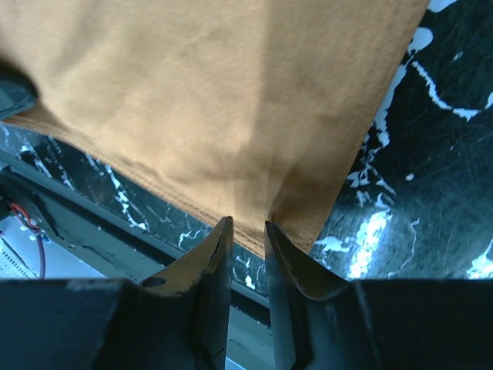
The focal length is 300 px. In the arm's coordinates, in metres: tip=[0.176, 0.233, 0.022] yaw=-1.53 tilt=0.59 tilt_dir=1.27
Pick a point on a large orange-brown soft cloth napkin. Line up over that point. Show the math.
Large orange-brown soft cloth napkin: pixel (233, 107)
Going straight down, the gripper lands at: (253, 218)
Offset right in the image ≈ -0.008 m
Offset up in the image ≈ 0.059 m
Image right, in the arm's axes = (cos(yaw), sin(yaw)) = (cos(-1.53), sin(-1.53)) = (0.041, -0.999)
Image up, in the arm's axes = (-sin(yaw), cos(yaw)) = (0.999, 0.041)
Move = offset right * image right + offset up * image up = -0.008 * (0.041, -0.999) + 0.059 * (0.999, 0.041) = (0.059, 0.010) m
Target = tip + move = (0.176, 0.233) + (0.059, 0.010) = (0.235, 0.243) m
Length of the move = sqrt(0.059^2 + 0.010^2) = 0.060 m
Lined up before moving (within 0.02 m)? 0.060 >= 0.02, so no
